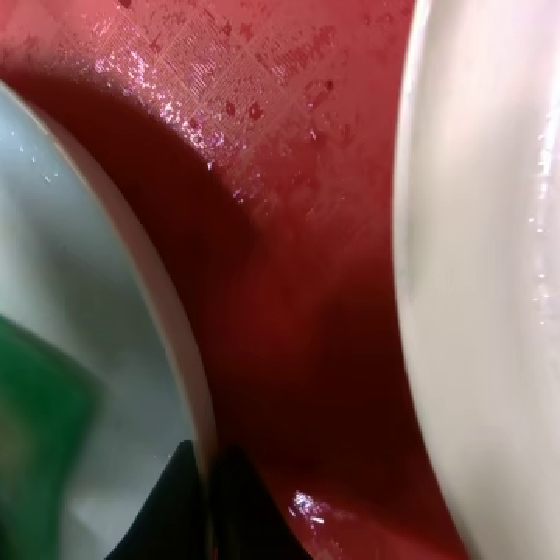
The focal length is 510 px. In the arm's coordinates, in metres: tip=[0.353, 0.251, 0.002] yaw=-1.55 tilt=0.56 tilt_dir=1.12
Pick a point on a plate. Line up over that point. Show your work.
Plate: at (5, 192)
Spot straight below the gripper: (226, 446)
Error right in the image ~ -0.056 m
Error up in the image ~ 0.049 m
Image right, in the arm's axes = (cos(yaw), sin(yaw)) = (cos(-1.55), sin(-1.55)) = (0.021, -1.000)
Image up, in the arm's axes = (-sin(yaw), cos(yaw)) = (1.000, 0.021)
Move = error right * image right + error up * image up = -0.056 * (0.021, -1.000) + 0.049 * (1.000, 0.021) = (0.048, 0.057) m
New position = tip + move = (0.353, 0.251) + (0.048, 0.057) = (0.401, 0.308) m
Length of the move = sqrt(0.048**2 + 0.057**2) = 0.075 m
Already lined up (within 0.02 m)? 0.075 >= 0.02, so no
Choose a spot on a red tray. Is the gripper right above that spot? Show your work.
Red tray: at (223, 98)
Spot straight below the gripper: (226, 446)
Error right in the image ~ -0.002 m
Error up in the image ~ 0.066 m
Image right, in the arm's axes = (cos(yaw), sin(yaw)) = (cos(-1.55), sin(-1.55)) = (0.021, -1.000)
Image up, in the arm's axes = (-sin(yaw), cos(yaw)) = (1.000, 0.021)
Move = error right * image right + error up * image up = -0.002 * (0.021, -1.000) + 0.066 * (1.000, 0.021) = (0.066, 0.003) m
New position = tip + move = (0.353, 0.251) + (0.066, 0.003) = (0.419, 0.254) m
Length of the move = sqrt(0.066**2 + 0.003**2) = 0.066 m
Lined up (within 0.02 m)? 0.066 >= 0.02, so no
